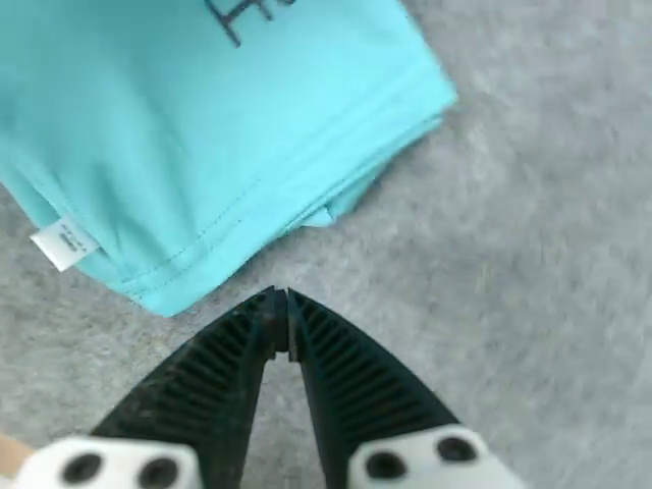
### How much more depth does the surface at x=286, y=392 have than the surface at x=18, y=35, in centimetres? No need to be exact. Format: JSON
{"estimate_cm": 6}

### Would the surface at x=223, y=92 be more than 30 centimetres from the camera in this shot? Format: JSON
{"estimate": false}

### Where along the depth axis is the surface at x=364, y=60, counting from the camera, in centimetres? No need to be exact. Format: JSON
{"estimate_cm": 17}

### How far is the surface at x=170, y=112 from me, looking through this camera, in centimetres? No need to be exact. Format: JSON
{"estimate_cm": 17}

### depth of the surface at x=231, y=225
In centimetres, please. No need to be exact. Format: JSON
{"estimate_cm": 18}

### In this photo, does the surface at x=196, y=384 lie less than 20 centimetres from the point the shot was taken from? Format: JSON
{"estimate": true}

